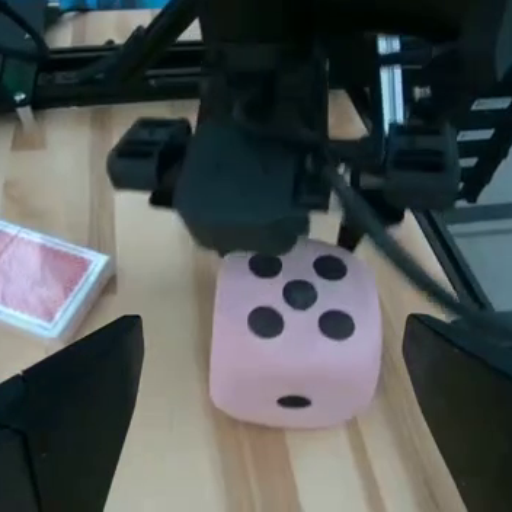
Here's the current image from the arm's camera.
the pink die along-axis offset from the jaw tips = 9.2 centimeters.
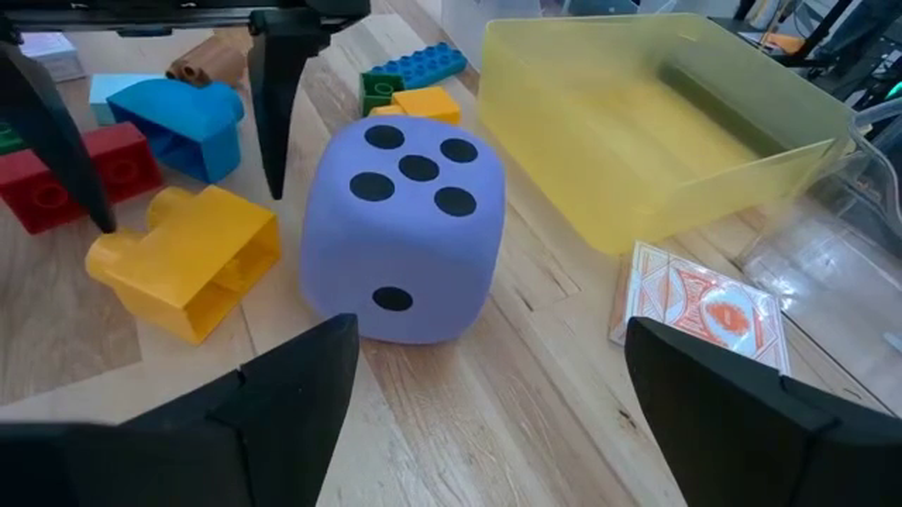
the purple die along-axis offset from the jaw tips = 6.4 centimeters.
